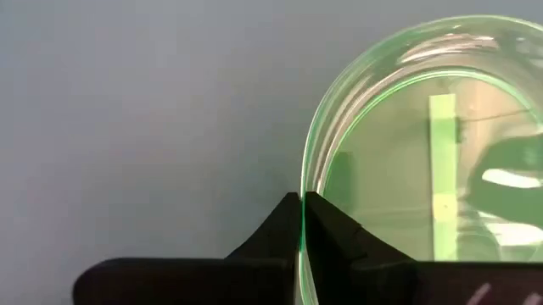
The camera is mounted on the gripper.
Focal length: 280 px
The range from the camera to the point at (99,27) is 9.9 cm.
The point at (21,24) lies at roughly 9.6 cm from the camera.
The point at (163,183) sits 11.0 cm from the camera.
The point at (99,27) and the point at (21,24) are 2.5 cm apart.
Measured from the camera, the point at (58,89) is 10.0 cm away.
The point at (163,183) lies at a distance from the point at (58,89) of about 5.1 cm.
